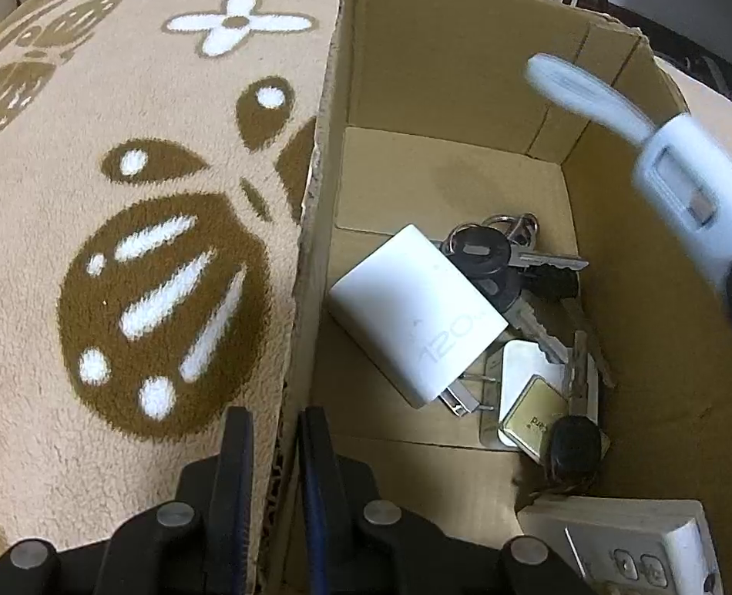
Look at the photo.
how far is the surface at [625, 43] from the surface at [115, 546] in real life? 10.2 inches.
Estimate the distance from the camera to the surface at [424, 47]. 8.0 inches.
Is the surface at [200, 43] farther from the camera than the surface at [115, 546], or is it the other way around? The surface at [200, 43].
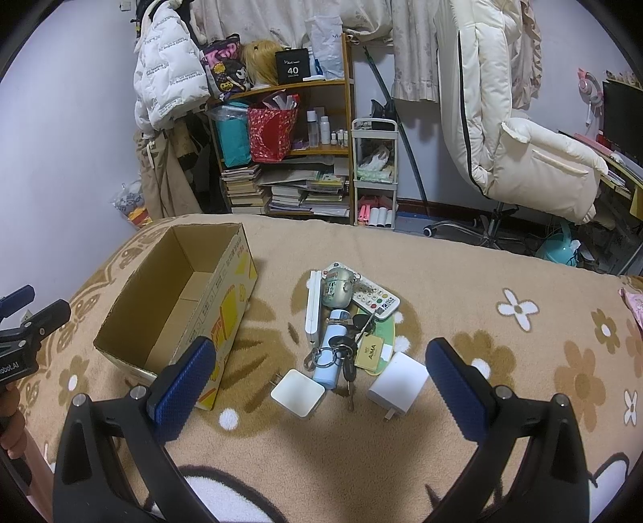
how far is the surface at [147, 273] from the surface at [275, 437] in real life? 11.8 inches.
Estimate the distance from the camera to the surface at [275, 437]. 9.1 inches.
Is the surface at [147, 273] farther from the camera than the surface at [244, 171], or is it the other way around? The surface at [244, 171].
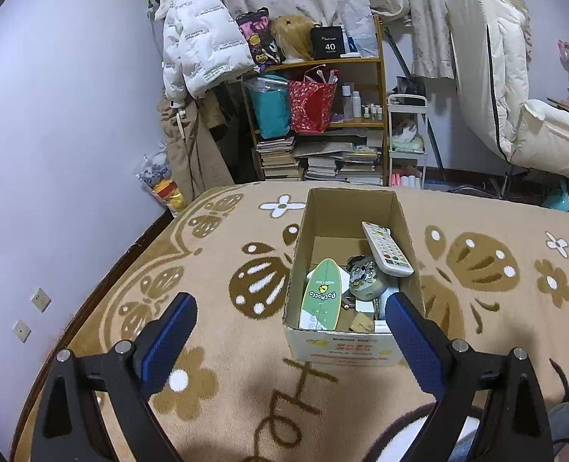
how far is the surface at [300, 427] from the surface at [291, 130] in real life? 46.2 inches.
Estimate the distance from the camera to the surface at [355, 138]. 45.9 inches.
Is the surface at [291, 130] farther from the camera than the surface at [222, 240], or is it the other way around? The surface at [291, 130].
